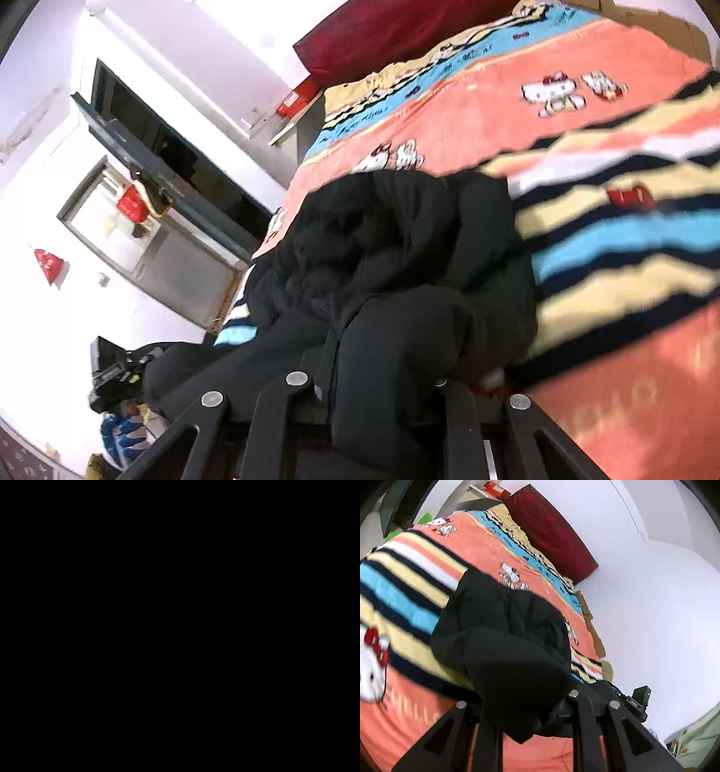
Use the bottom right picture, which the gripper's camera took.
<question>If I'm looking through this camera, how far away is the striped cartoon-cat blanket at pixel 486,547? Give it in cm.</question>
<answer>58.2 centimeters</answer>
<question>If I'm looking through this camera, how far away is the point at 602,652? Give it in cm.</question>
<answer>114.5 centimeters</answer>
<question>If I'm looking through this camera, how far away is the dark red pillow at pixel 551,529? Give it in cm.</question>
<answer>124.4 centimeters</answer>
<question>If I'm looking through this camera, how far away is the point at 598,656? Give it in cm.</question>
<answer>115.1 centimeters</answer>
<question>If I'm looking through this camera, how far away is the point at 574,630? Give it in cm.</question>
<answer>106.5 centimeters</answer>
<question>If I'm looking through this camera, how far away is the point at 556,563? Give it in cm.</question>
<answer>156.7 centimeters</answer>
